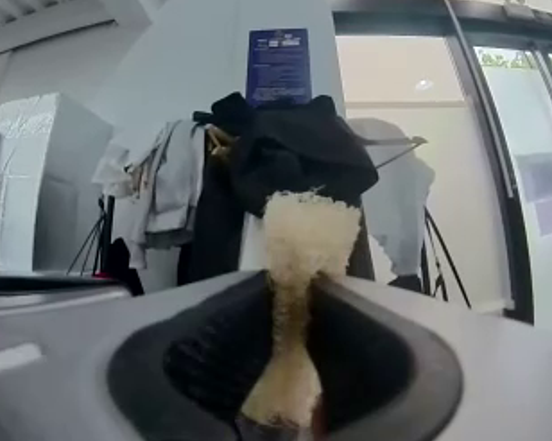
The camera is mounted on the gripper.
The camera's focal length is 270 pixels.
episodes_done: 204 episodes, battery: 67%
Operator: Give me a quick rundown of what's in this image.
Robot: A pale, rough-textured object stands in front of a dark recess in a grey surface, with clothes on hangers, a blue poster and glass panels behind it.
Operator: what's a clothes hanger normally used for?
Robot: Hanging up clothes
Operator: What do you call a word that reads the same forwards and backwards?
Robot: It's called a palindrome.
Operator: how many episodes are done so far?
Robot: 204 episodes
Operator: Which one is more in the foreground, the point at [293, 257] or pixel [483, 65]?
Robot: the point at [293, 257]
